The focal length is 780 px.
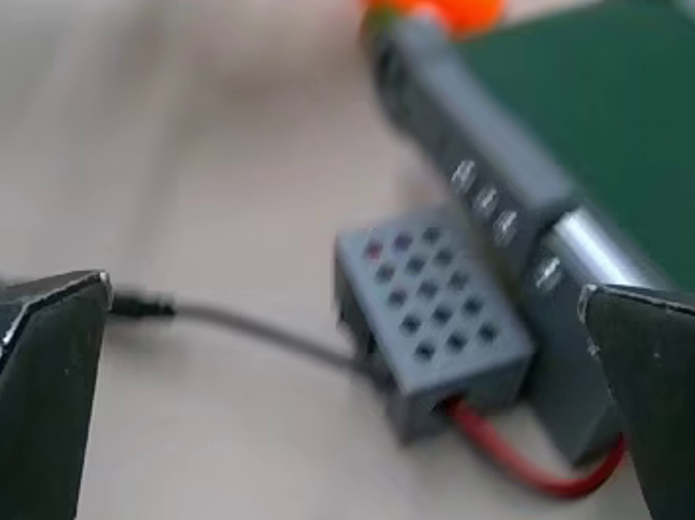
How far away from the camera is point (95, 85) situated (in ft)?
1.06

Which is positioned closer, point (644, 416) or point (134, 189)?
point (644, 416)

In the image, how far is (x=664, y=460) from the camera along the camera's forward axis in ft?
0.29

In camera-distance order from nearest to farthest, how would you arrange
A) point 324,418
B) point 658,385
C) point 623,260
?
point 658,385 → point 623,260 → point 324,418

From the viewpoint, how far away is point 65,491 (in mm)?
80

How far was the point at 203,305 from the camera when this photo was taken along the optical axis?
0.25 meters

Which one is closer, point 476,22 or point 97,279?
point 97,279

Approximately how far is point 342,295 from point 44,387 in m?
0.17

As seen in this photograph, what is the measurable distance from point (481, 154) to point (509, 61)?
4.4 centimetres

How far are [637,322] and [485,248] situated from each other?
0.465 feet

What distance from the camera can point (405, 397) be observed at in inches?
8.13

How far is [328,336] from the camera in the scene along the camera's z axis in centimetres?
24.8

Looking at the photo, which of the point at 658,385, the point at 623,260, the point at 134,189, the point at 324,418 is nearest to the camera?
the point at 658,385

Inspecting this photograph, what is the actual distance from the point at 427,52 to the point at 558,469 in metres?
0.13

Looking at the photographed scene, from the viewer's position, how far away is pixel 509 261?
0.21 meters

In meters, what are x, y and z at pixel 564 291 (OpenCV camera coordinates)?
(0.054, 0.008, 0.198)

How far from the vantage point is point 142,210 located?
0.909ft

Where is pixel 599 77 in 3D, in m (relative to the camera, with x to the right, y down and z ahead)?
(0.075, -0.055, 0.237)

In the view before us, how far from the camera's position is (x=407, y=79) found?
241 millimetres

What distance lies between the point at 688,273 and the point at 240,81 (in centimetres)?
20.4

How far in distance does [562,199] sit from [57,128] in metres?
0.20

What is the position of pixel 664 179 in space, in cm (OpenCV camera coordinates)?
(8.2, -2.1, 20.7)

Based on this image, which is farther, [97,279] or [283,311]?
[283,311]
